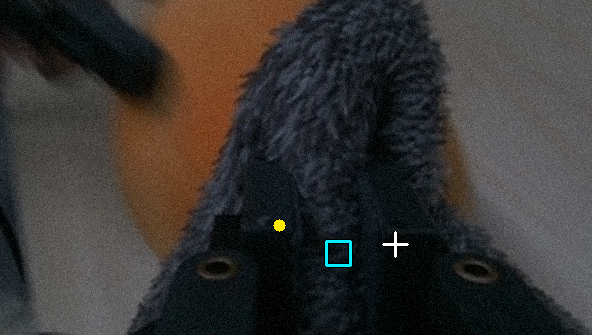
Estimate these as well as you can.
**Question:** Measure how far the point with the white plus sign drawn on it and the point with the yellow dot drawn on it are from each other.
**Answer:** 1.6 cm.

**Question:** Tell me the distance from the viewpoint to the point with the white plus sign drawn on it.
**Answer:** 7.2 cm.

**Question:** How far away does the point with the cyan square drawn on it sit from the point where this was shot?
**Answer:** 8.6 cm.

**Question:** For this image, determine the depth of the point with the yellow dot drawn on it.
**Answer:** 7.4 cm.

